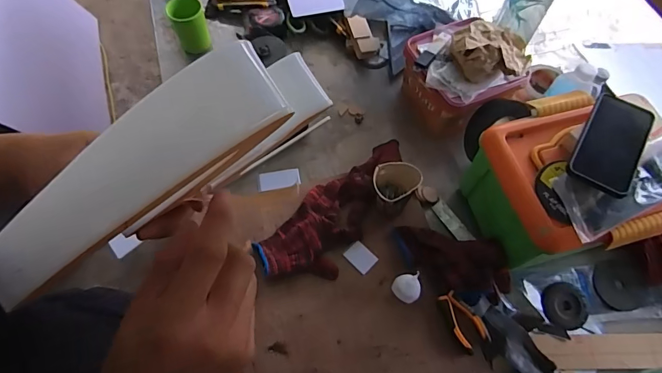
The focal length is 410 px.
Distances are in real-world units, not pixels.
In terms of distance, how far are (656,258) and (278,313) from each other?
25.06 inches

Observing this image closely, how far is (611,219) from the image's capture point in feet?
1.79

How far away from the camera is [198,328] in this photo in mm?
234

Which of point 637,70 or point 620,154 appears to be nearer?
point 620,154

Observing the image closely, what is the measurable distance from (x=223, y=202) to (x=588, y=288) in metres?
0.69

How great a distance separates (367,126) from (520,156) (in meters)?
0.33

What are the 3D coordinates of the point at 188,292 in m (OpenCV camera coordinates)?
(-0.082, 0.061, 0.234)

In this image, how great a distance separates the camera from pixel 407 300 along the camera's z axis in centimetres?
66.4

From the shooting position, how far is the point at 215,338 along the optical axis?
0.792 ft

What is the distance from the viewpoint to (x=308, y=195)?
0.74 metres

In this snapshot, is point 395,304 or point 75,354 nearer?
point 75,354

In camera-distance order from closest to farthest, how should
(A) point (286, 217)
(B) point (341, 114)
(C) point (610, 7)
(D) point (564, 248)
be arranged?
1. (D) point (564, 248)
2. (A) point (286, 217)
3. (B) point (341, 114)
4. (C) point (610, 7)

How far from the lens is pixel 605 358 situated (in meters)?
0.65

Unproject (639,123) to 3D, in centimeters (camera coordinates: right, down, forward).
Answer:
(44.6, -9.1, 58.6)

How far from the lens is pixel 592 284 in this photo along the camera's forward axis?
2.288ft

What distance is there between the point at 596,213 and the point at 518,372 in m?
0.27

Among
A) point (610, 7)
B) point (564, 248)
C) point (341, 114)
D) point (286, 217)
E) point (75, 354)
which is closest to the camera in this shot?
point (75, 354)

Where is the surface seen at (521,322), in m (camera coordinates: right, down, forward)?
(0.306, 0.218, 0.652)

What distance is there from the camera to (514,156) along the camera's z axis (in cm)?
60.7

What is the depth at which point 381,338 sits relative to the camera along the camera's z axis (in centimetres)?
64.8

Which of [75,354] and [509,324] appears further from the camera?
[509,324]

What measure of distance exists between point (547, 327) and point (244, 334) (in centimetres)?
59.4

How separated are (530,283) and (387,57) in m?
0.58
